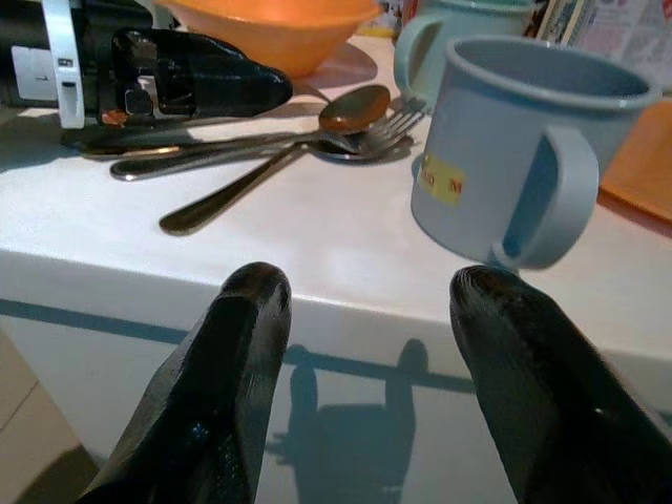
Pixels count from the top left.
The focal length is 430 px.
which farther the grey-blue mug located at (509,158) or pixel (244,186) ... pixel (244,186)
pixel (439,223) observed depth ... 19.6 cm
pixel (356,396) depth value ... 23.2 cm
viewer distance to pixel (523,264) ... 15.8 cm
line length pixel (144,96) to the grey-blue mug located at (509,158) ... 16.5 cm
sensor-to-pixel (237,110) distance ... 23.0 cm
pixel (624,273) depth from viewpoint ... 19.7 cm
pixel (144,96) depth estimate ... 20.1 cm
